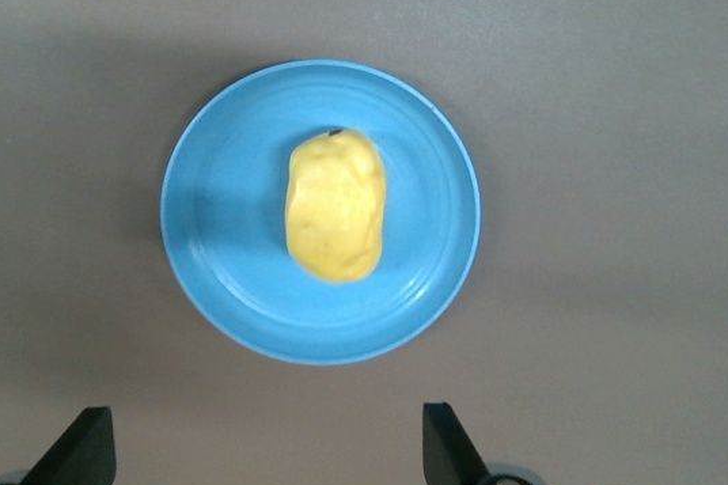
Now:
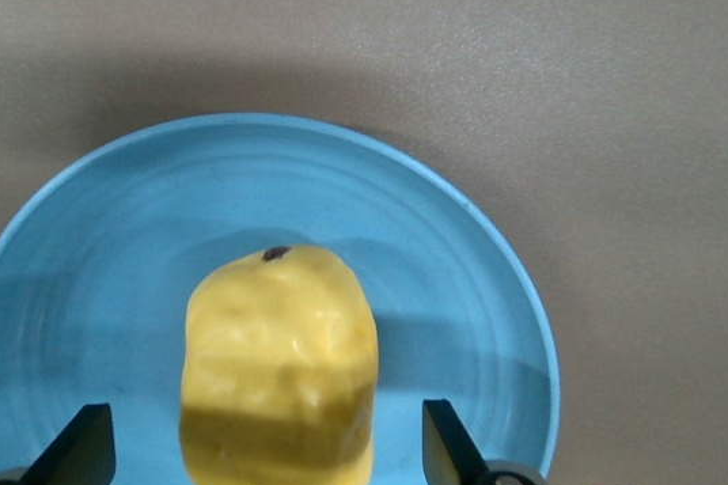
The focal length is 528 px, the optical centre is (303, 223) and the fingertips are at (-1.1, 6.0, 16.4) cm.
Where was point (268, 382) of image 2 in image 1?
[334, 192]
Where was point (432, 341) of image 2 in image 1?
[414, 188]
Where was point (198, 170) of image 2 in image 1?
[291, 91]
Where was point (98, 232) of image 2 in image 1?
[234, 126]
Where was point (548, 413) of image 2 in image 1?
[474, 224]
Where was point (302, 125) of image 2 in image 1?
[350, 66]
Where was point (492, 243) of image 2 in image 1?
[447, 131]
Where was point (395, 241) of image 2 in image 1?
[396, 132]
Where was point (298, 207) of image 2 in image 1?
[343, 113]
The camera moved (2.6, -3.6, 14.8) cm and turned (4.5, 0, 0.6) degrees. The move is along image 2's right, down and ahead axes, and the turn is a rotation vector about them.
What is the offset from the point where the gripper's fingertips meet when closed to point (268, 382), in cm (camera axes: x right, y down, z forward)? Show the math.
Match in image 1: (334, 192)
Lens distortion: small
Corrected for the turn = (334, 192) rotated by (-4.5, 0, -0.6) degrees = (334, 233)
Shift in y = 233 - 382 = -149 px
Pixels from centre = 233 - 223 = 10 px
Depth = (focal length * move down - pixels from centre * move ahead) / shift = (528 * (-3.6) - 10 * 14.8) / (-149) = (-1900.8 - 148) / (-149) = -2048.8 / (-149) = 13.8 cm
Right of the camera = (x - centre x) * depth / focal length = (268 - 303) * 13.8 / 528 = -0.9 cm
Down from the camera = (y - centre y) * depth / focal length = (382 - 223) * 13.8 / 528 = 4.2 cm
Offset = (right, down, depth) - fingertips = (-0.9, 4.2, 13.8) - (-1.1, 6.0, 16.4) = (0.2, -1.8, -2.6) cm
Would the fingertips close on that exact spot? no
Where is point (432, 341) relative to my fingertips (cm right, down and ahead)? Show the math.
Match in image 1: (414, 188)
Lens distortion: small
Corrected for the turn = (414, 188) rotated by (-4.5, 0, -0.6) degrees = (414, 228)
Shift in y = 228 - 341 = -113 px
Pixels from centre = 228 - 223 = 5 px
Depth = (focal length * move down - pixels from centre * move ahead) / shift = (528 * (-3.6) - 5 * 14.8) / (-113) = (-1900.8 - 74) / (-113) = -1974.8 / (-113) = 17.5 cm
Right of the camera = (x - centre x) * depth / focal length = (432 - 303) * 17.5 / 528 = 4.3 cm
Down from the camera = (y - centre y) * depth / focal length = (341 - 223) * 17.5 / 528 = 3.9 cm
Offset = (right, down, depth) - fingertips = (4.3, 3.9, 17.5) - (-1.1, 6.0, 16.4) = (5.4, -2.1, 1.1) cm
Would the fingertips close on that exact spot? no
